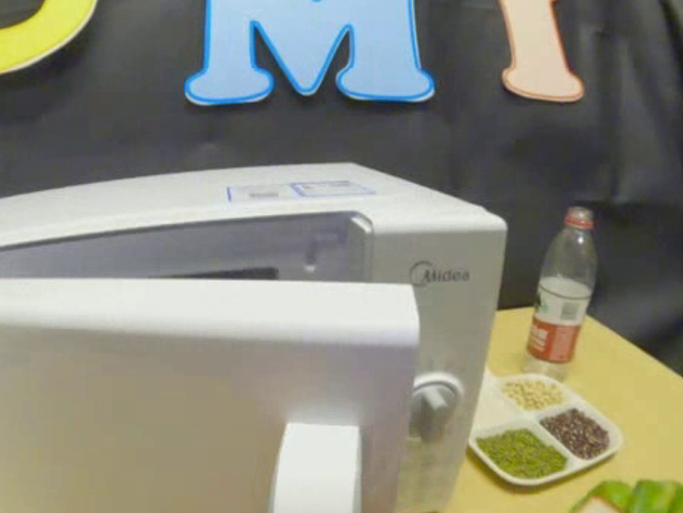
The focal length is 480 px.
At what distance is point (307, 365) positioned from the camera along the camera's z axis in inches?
5.04

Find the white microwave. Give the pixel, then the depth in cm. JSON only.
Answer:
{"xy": [442, 273], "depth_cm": 24.4}

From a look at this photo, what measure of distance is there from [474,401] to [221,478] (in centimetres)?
19.2

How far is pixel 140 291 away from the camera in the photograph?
0.138 meters

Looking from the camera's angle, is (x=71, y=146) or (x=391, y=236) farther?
(x=71, y=146)

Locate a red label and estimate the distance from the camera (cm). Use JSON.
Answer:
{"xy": [554, 340], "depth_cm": 51.3}

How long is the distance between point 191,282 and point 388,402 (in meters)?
0.074

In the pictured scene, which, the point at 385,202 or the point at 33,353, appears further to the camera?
the point at 385,202

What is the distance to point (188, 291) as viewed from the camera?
0.452ft

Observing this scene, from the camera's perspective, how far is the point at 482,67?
2.303 feet

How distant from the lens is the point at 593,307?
0.802m

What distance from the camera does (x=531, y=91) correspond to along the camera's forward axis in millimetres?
731

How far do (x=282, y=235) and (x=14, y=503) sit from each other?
0.208 metres

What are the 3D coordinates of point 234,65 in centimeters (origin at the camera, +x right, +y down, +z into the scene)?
(-14.1, -30.9, 60.7)

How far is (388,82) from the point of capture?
2.208ft

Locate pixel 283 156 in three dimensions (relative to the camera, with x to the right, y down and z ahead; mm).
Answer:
(-79, -163, 659)

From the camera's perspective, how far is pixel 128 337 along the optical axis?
0.125 m

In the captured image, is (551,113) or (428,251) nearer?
(428,251)

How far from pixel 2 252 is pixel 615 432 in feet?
1.856
